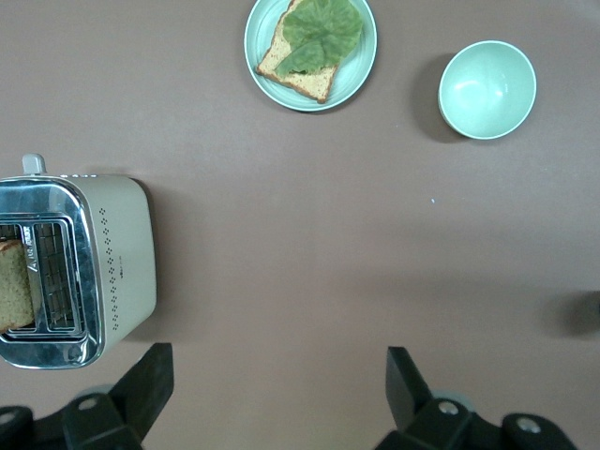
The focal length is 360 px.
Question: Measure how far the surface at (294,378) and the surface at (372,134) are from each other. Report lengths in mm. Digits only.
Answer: 441

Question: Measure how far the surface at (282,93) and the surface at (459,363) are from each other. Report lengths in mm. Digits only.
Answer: 542

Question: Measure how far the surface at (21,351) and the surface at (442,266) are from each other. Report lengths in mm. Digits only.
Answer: 628

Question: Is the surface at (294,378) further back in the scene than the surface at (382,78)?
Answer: Yes.

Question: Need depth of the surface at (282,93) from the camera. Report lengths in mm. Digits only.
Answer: 562

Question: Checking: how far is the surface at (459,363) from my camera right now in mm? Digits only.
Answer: 628

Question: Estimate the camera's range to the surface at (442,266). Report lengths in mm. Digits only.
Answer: 603

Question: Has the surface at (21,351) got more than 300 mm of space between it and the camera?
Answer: Yes.

